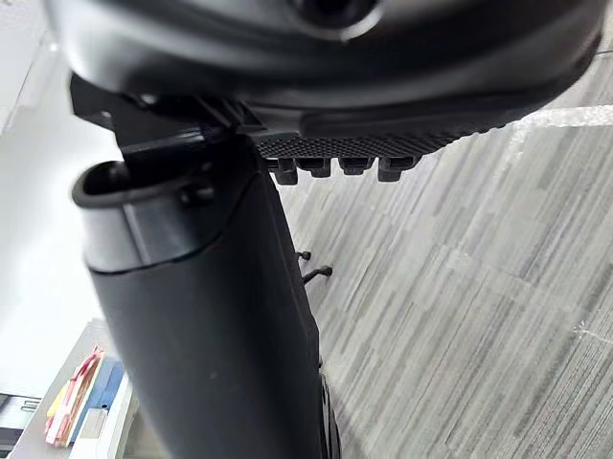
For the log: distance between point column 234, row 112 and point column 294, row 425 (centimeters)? I'd say 7 centimeters.
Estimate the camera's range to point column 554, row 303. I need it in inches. It's 27 inches away.
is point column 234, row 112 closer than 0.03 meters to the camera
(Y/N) N
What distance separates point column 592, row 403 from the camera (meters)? The depth is 0.57 meters.
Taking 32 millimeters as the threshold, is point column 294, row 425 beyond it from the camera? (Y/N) Y
